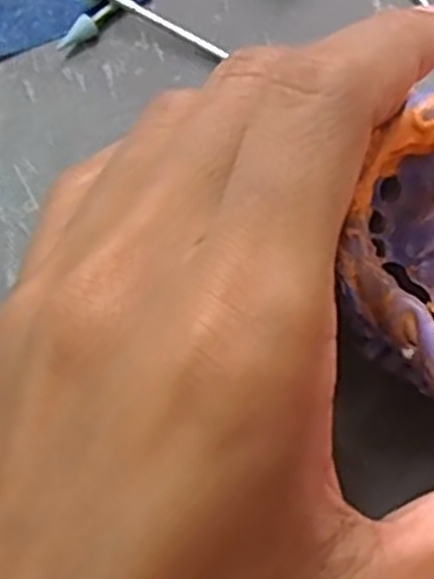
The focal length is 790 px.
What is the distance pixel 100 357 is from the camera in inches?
4.55

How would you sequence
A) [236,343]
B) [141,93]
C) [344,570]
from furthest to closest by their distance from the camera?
[141,93], [344,570], [236,343]

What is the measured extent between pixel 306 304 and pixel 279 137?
0.081 ft

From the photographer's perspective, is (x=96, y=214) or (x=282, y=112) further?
(x=96, y=214)

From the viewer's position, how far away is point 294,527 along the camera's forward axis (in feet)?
0.390

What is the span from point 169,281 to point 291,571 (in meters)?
0.048

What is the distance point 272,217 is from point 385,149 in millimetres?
59

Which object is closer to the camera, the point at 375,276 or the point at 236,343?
the point at 236,343

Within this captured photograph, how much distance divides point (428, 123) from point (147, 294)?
2.99 inches

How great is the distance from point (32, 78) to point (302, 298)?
0.404 feet

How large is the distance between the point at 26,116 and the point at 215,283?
11.1 centimetres

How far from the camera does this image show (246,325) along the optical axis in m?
0.107

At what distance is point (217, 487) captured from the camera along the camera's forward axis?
0.108 m

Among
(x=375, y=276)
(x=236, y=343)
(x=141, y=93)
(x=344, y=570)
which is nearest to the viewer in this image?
(x=236, y=343)

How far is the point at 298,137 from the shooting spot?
0.374ft

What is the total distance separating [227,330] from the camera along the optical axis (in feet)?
0.351

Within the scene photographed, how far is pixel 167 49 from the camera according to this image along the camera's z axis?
0.662 feet

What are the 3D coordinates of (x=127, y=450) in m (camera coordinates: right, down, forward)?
(-0.012, 0.022, 0.111)

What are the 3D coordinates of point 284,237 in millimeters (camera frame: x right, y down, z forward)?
(9, -7, 111)

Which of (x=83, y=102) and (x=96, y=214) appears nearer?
(x=96, y=214)

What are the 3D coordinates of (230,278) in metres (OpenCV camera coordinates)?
(0.002, -0.001, 0.110)

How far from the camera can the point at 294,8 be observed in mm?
203

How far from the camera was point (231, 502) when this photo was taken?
4.29 inches
